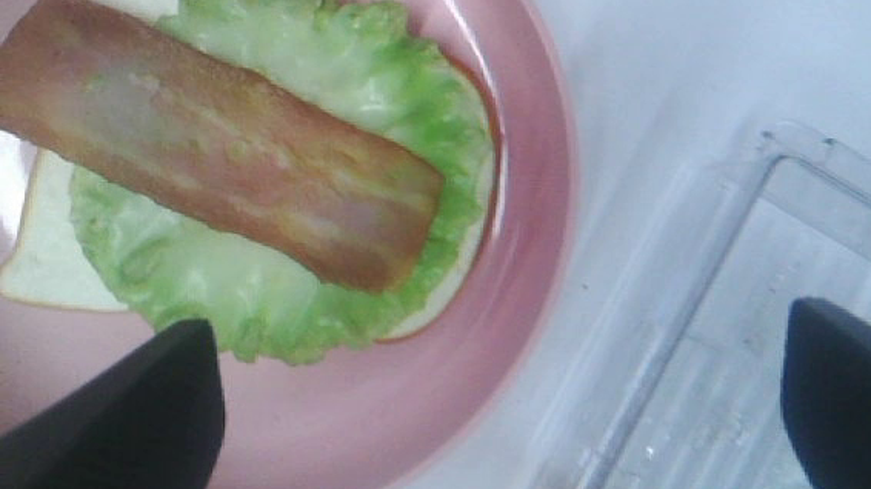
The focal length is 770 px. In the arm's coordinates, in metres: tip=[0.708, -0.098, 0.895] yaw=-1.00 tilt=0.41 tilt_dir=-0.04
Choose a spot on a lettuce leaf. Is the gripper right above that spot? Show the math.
Lettuce leaf: pixel (350, 59)
Where the gripper would land: (396, 256)
Gap right in the image ≈ -0.013 m
Gap up in the image ≈ 0.057 m
Image right, in the arm's axes = (cos(yaw), sin(yaw)) = (cos(-1.00), sin(-1.00)) = (0.540, -0.841)
Image up, in the arm's axes = (-sin(yaw), cos(yaw)) = (0.841, 0.540)
Move = gap right * image right + gap up * image up = -0.013 * (0.540, -0.841) + 0.057 * (0.841, 0.540) = (0.041, 0.042) m
New position = tip + move = (0.708, -0.098) + (0.041, 0.042) = (0.749, -0.056) m
Length of the move = sqrt(0.041^2 + 0.042^2) = 0.059 m
Lined up (within 0.02 m)? 0.059 >= 0.02, so no
